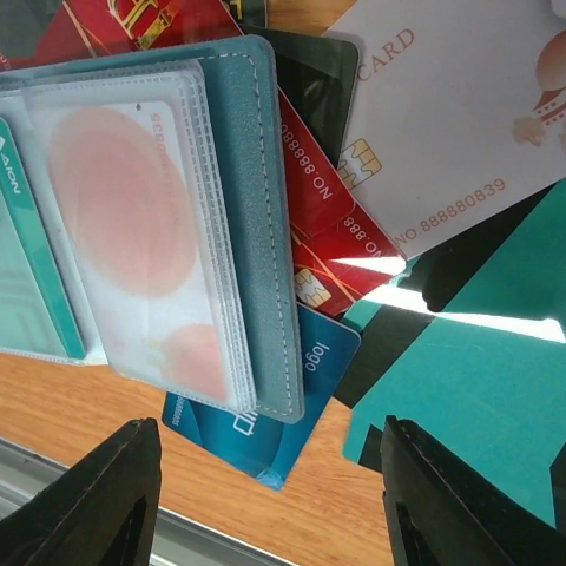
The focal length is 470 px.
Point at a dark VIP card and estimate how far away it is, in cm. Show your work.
Location: (316, 67)
Opposite edges: (287, 96), (356, 50)
Apparent size = √((356 - 287)² + (96 - 50)²) = 83 px
Physical size ≈ 1.8 cm
Depth = focal length · physical size / apparent size = 470 · 1.8 / 83 = 10.2 cm
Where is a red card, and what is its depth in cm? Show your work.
Location: (350, 258)
Opposite edges: (321, 233), (363, 295)
Apparent size = √((363 - 321)² + (295 - 233)²) = 75 px
Physical size ≈ 2.0 cm
Depth = focal length · physical size / apparent size = 470 · 2.0 / 75 = 12.5 cm
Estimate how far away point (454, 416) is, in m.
0.13
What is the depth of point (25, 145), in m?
0.13
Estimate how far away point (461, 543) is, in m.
0.06
